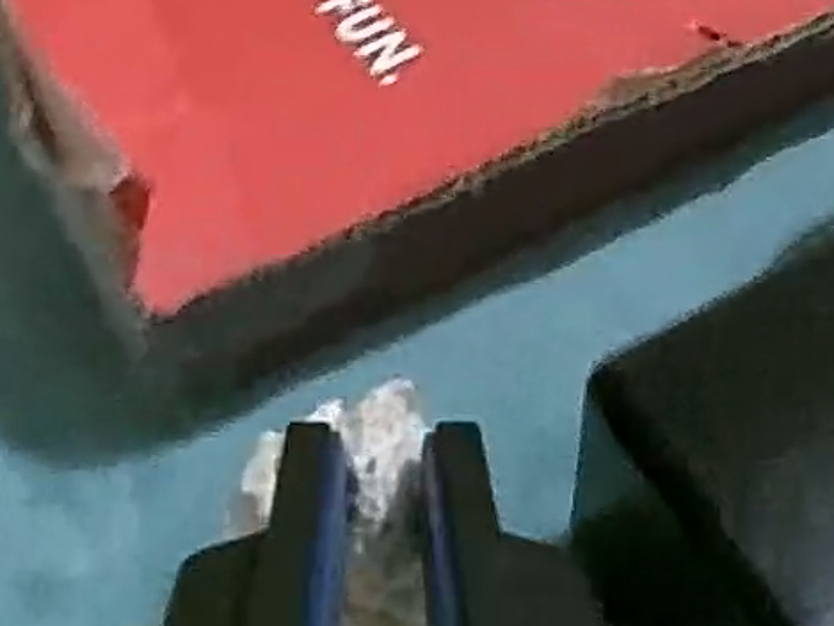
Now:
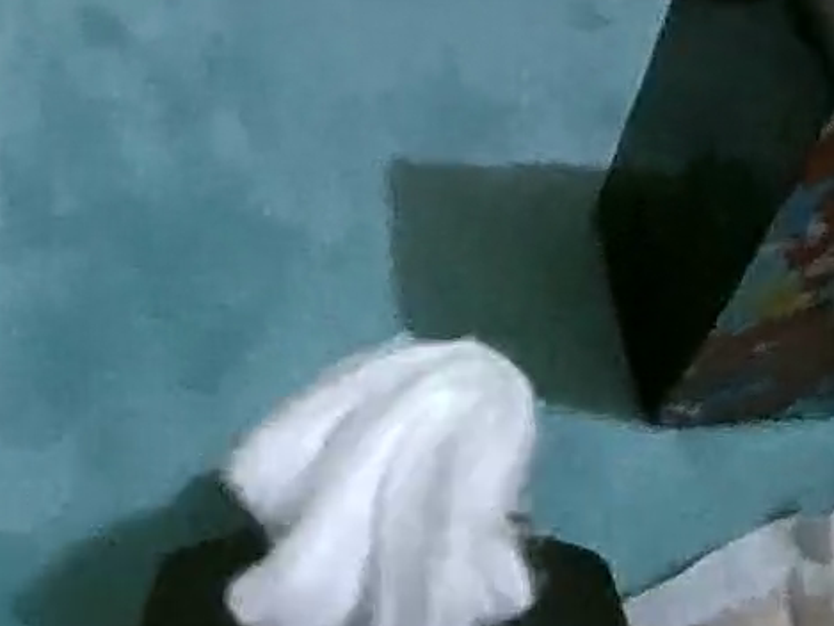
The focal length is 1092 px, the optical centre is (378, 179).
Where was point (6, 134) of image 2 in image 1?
out of view
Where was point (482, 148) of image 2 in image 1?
hidden
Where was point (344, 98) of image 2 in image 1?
hidden
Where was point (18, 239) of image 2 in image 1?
out of view
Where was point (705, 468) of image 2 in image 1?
out of view
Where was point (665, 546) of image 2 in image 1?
out of view
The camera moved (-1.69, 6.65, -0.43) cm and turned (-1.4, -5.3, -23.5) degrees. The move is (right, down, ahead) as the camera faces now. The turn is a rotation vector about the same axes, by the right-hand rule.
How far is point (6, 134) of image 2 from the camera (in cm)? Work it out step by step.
Match in image 1: out of view, so can't triangulate
Estimated depth ≈ 16.5 cm
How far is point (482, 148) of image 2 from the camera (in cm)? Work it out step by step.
Match in image 1: hidden, so can't triangulate
Estimated depth ≈ 17.4 cm
